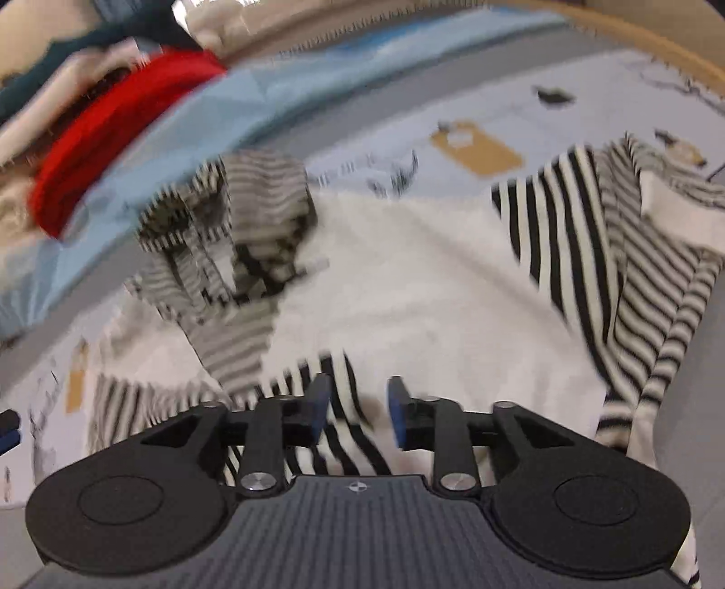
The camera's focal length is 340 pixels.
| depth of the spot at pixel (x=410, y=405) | 0.099 m |
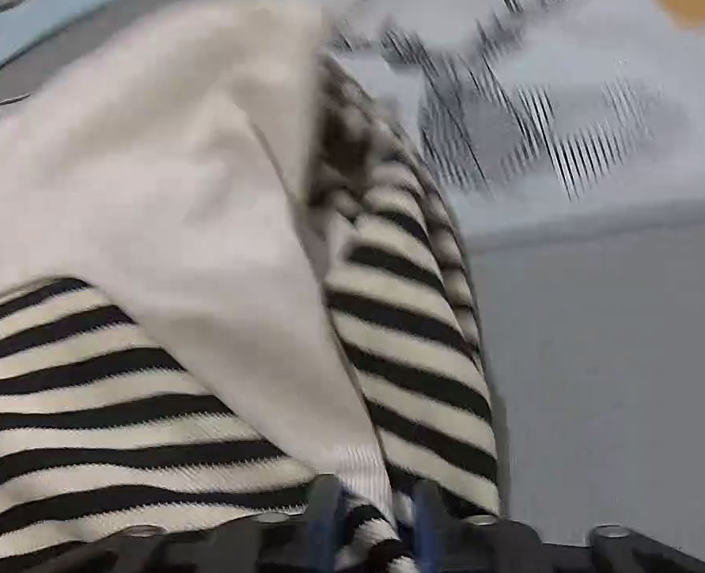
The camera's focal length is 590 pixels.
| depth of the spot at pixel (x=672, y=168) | 0.214 m |
